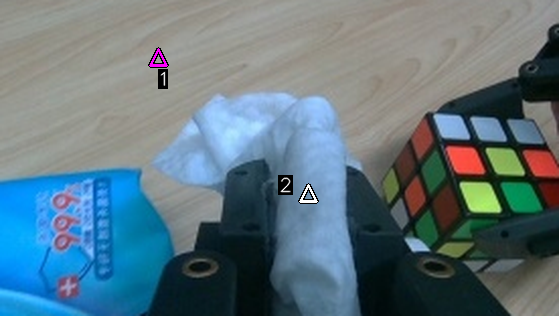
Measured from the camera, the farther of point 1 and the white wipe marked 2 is point 1.
